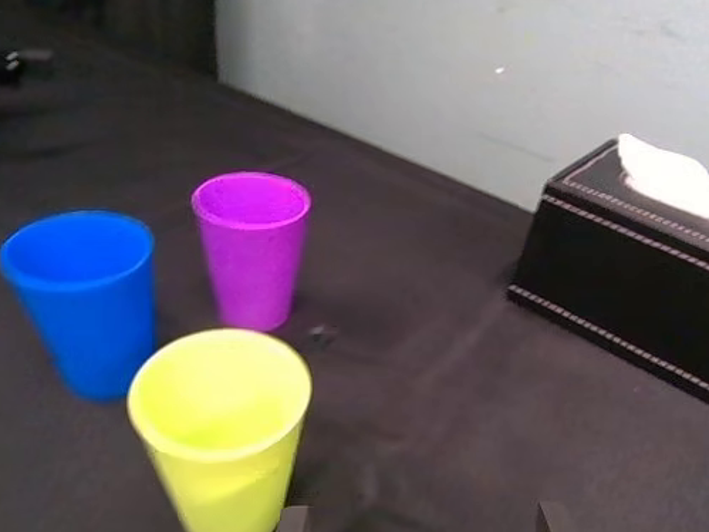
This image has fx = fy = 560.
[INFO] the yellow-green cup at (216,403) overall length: 8.7 centimeters
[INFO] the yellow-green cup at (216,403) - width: 5.9 centimeters
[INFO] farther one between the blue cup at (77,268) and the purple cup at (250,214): The purple cup
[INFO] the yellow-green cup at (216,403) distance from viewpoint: 24.1 centimeters
